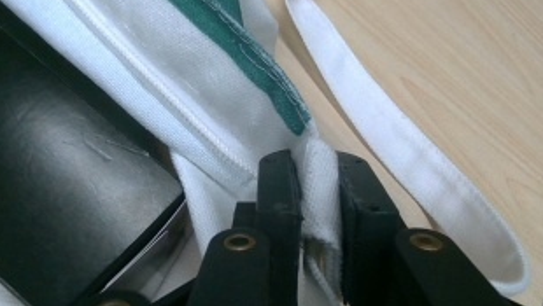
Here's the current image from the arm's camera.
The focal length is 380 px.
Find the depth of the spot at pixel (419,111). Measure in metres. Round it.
0.19 metres.

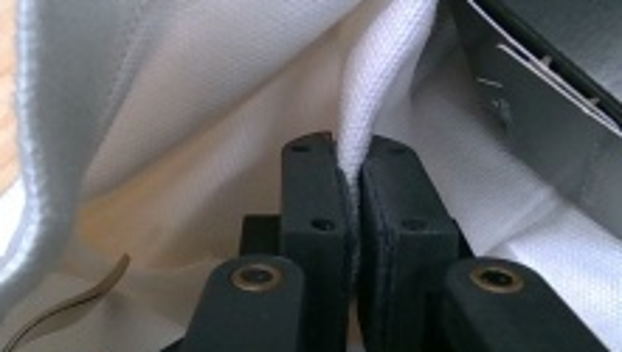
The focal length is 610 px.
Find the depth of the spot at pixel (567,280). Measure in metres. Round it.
0.12 metres.

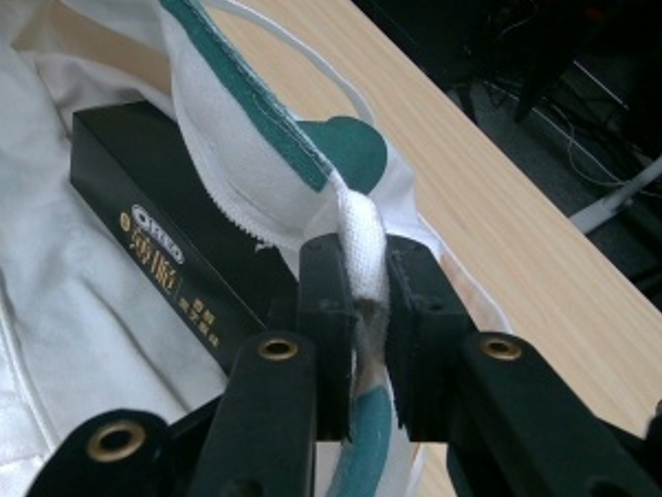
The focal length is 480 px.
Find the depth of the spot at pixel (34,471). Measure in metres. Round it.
0.20 metres.

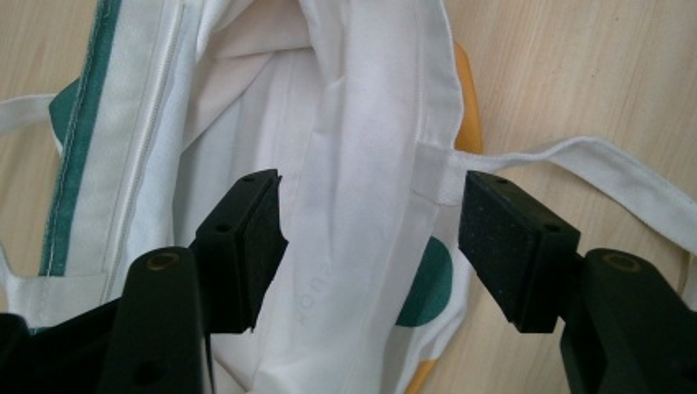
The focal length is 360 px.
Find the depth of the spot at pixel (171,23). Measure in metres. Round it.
0.18 metres.

